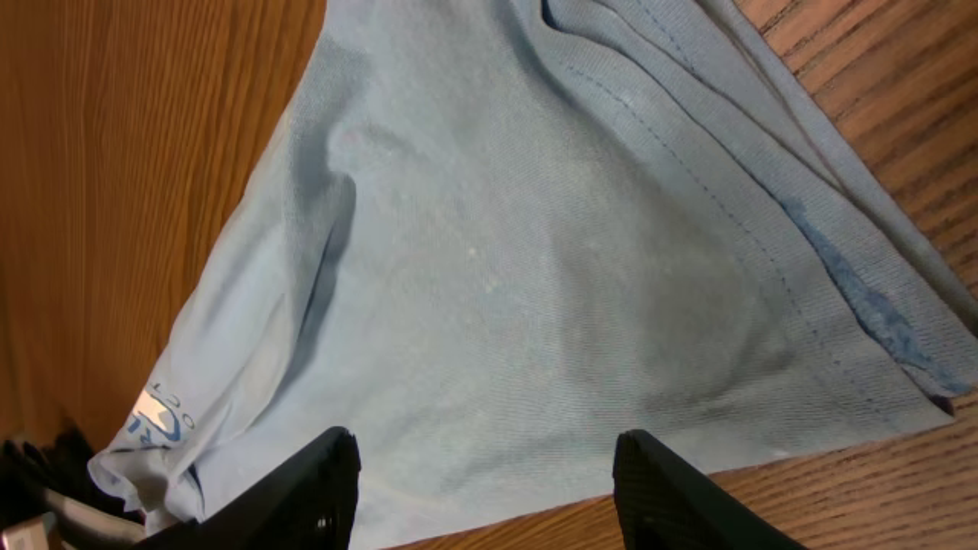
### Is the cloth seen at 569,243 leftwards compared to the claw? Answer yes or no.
no

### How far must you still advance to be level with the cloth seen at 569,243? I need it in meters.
About 0.069 meters along the axis.

